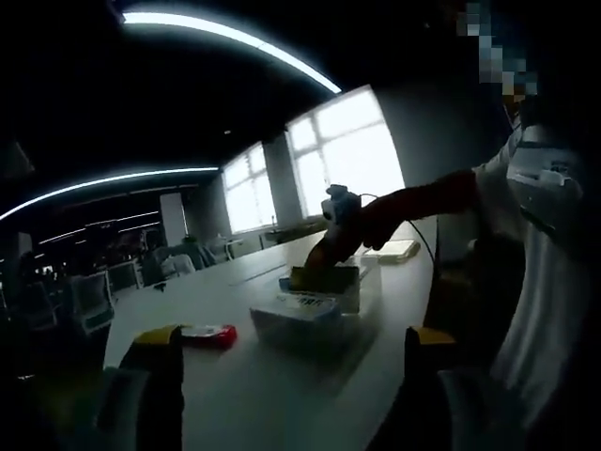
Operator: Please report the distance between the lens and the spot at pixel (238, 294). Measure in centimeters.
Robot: 53.7 cm
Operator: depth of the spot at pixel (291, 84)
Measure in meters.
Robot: 2.337 m
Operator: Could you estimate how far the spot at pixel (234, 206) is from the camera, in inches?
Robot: 184.3 in
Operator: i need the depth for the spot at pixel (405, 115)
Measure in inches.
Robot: 72.0 in
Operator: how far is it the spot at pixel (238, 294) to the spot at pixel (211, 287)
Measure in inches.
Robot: 8.0 in
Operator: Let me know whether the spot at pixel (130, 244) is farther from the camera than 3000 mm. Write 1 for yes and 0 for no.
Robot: 1
